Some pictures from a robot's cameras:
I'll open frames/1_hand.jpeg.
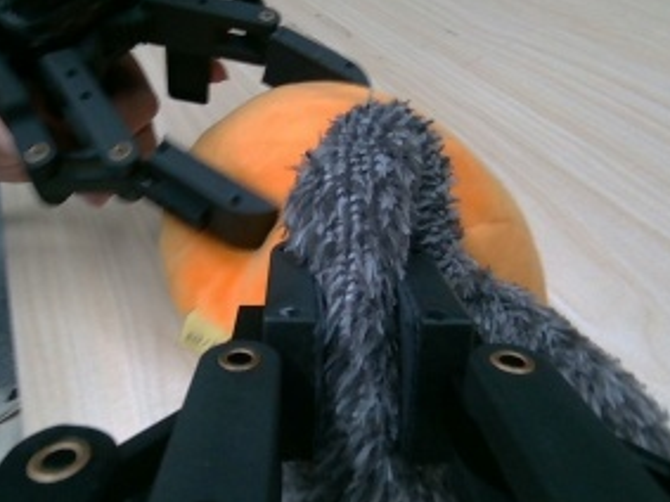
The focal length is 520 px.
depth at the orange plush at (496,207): 0.128 metres.
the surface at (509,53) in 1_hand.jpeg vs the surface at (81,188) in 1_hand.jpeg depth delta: 0.209 metres.
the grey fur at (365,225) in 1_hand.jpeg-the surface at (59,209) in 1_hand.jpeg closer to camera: The grey fur at (365,225) in 1_hand.jpeg.
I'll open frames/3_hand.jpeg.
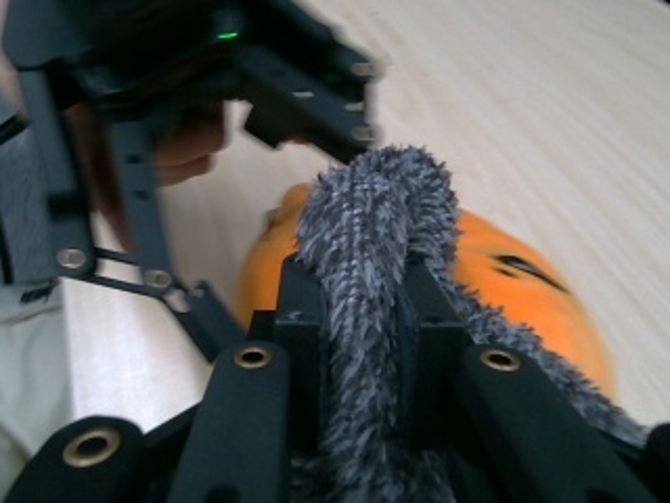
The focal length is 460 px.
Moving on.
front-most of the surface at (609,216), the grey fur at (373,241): The grey fur at (373,241).
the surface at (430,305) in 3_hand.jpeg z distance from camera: 0.078 metres.
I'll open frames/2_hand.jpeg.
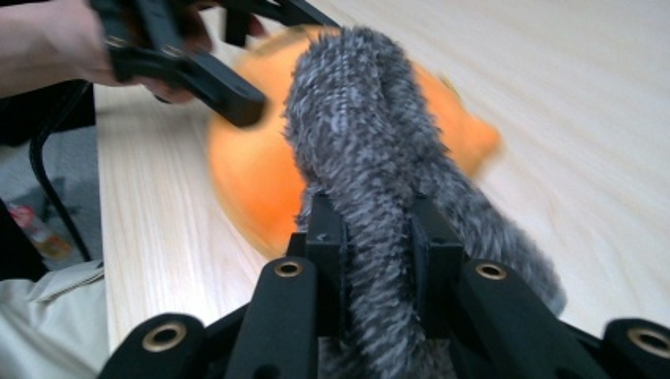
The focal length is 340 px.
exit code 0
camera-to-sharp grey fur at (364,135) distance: 0.109 metres.
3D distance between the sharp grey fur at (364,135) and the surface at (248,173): 0.056 metres.
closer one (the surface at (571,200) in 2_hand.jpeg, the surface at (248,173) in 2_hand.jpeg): The surface at (248,173) in 2_hand.jpeg.
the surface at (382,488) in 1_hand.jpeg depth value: 0.072 metres.
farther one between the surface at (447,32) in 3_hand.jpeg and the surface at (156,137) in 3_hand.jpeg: The surface at (447,32) in 3_hand.jpeg.
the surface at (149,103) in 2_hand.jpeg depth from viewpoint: 0.316 metres.
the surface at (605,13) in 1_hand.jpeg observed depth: 0.375 metres.
